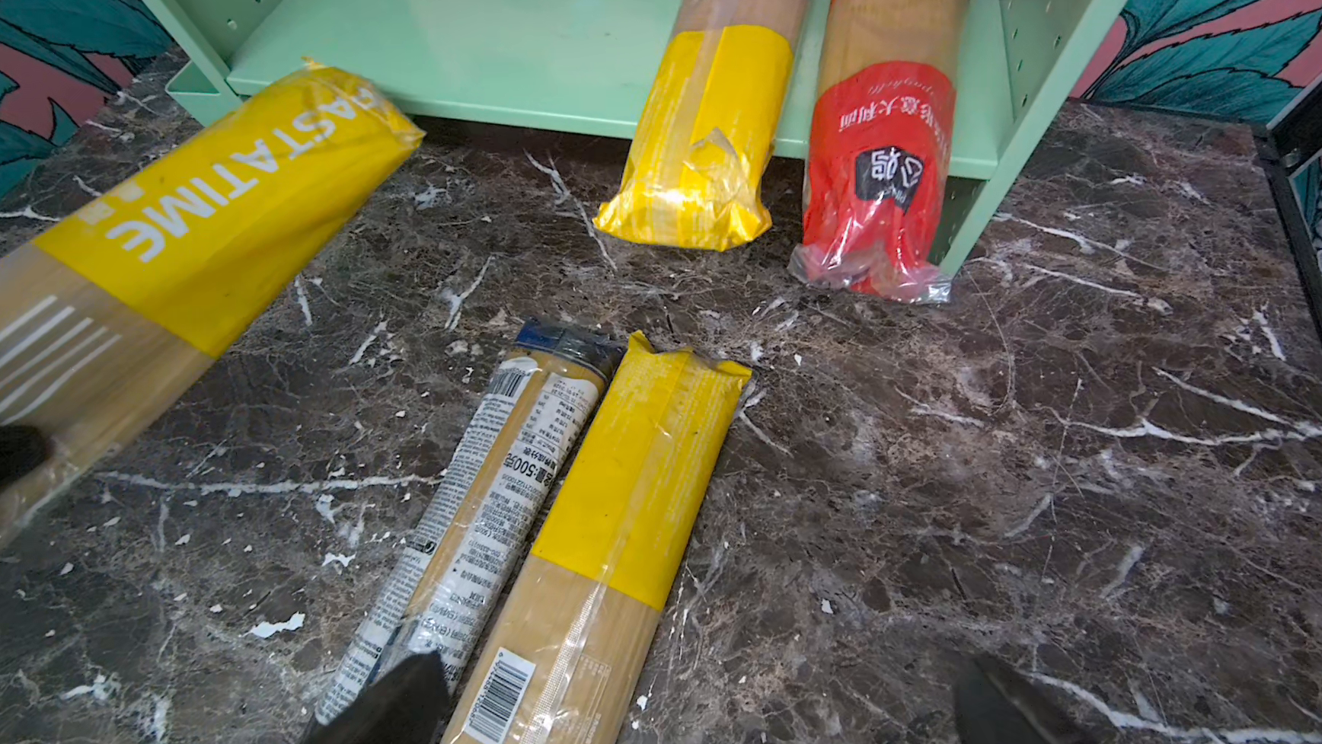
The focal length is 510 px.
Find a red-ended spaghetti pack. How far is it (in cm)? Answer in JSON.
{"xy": [898, 0], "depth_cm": 28.3}
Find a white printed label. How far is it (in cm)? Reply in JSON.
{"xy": [513, 375], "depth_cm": 34.0}
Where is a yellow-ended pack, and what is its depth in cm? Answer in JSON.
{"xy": [685, 199], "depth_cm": 23.2}
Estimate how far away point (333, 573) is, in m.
0.317
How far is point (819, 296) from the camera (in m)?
0.398
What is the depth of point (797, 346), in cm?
37.9
